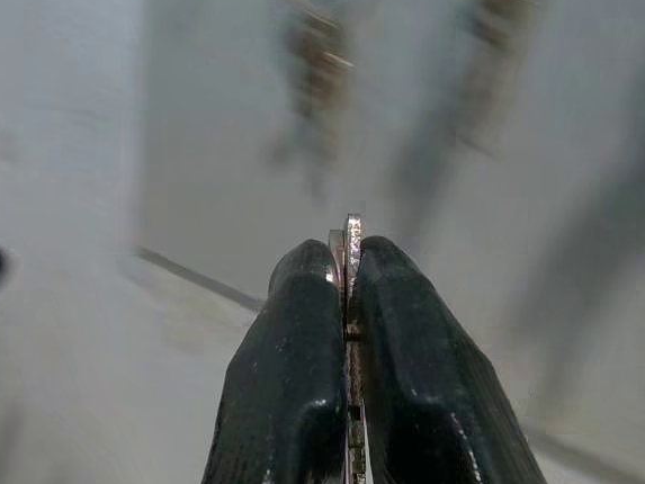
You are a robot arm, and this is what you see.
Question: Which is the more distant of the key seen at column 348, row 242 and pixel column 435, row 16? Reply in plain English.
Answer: Pixel column 435, row 16 is more distant.

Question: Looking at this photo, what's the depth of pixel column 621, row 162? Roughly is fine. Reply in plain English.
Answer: It's roughly 14 cm from the lens.

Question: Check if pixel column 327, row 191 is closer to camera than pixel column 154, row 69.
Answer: Yes

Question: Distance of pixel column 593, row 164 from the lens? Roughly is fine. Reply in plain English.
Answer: 15 cm.

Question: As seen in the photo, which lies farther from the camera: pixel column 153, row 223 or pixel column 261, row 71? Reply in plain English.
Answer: Pixel column 153, row 223 is further away.

